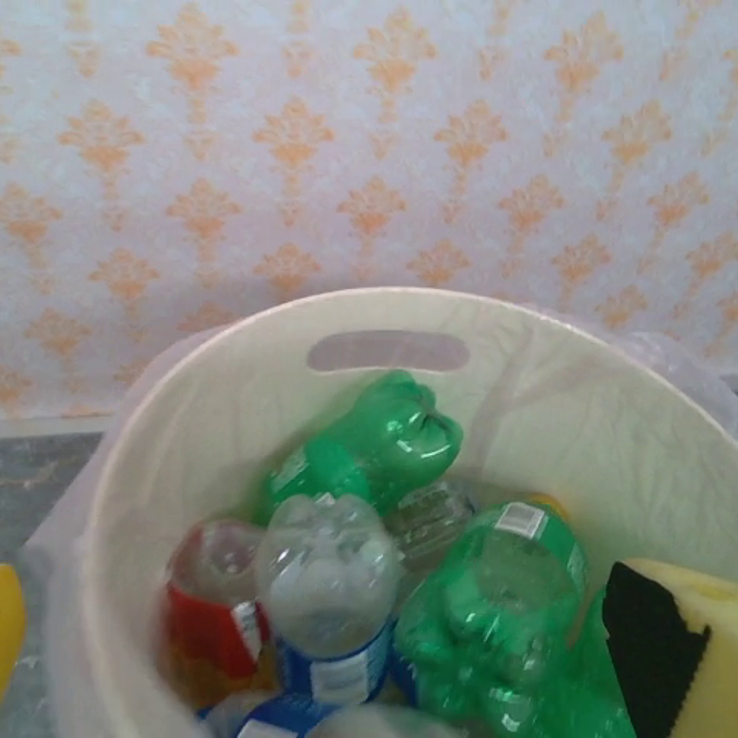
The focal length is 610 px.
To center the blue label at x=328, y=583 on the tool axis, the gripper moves 1.0 cm right and 11.2 cm down.
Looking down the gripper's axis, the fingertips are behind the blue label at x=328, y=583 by 11.4 cm.
